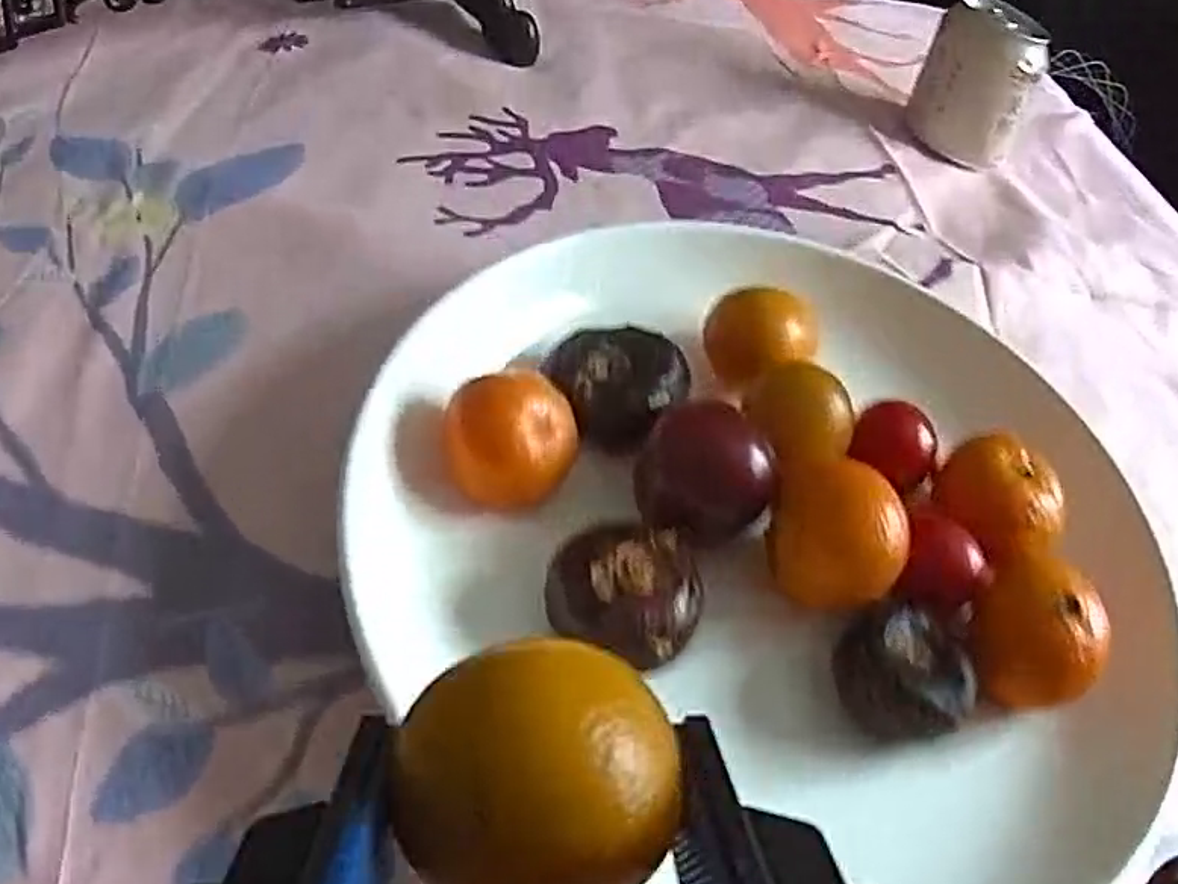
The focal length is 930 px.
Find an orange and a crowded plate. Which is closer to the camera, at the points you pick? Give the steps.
Orange: pixel (538, 775), depth ≈ 9.9 cm
Crowded plate: pixel (1090, 825), depth ≈ 20.8 cm
Comparison: 9.9 < 20.8
Closer: orange
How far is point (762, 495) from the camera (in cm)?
24.6
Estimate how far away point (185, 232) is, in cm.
32.8
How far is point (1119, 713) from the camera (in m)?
0.23
